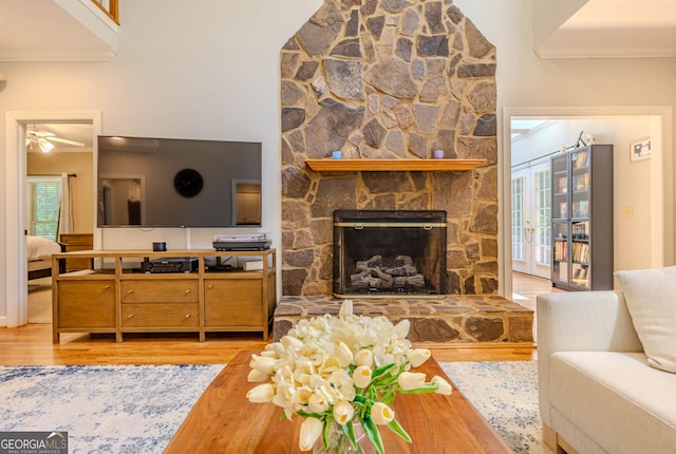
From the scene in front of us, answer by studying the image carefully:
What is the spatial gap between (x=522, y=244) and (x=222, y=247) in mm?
5861

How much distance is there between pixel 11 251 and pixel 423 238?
367cm

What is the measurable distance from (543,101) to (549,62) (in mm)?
365

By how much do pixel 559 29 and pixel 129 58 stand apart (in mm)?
3698

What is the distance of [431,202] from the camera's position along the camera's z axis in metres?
3.52

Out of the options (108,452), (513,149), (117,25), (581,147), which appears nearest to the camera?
(108,452)

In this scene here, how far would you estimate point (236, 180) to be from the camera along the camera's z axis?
130 inches

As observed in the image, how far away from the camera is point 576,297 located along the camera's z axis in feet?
4.98

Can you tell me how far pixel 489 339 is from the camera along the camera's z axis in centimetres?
295

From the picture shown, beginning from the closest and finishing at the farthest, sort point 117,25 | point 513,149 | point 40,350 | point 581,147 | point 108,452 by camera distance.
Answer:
point 108,452 < point 40,350 < point 117,25 < point 581,147 < point 513,149

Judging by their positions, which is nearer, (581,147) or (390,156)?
(390,156)

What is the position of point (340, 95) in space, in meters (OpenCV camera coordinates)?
(0.02, -1.19, 3.50)

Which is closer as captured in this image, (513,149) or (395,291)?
(395,291)

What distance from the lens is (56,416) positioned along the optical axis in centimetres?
184

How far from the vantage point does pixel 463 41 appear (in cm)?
354

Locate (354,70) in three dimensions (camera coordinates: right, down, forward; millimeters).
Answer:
(149, -1423, 3510)

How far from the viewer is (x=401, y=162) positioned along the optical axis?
10.5 feet

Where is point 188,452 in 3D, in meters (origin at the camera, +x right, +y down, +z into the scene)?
(-0.35, 0.53, 0.90)

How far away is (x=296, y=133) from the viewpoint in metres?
3.48

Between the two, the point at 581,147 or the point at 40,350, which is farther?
the point at 581,147

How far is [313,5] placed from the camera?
11.5ft

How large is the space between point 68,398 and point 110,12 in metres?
3.13

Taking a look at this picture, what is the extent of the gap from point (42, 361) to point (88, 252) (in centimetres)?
82
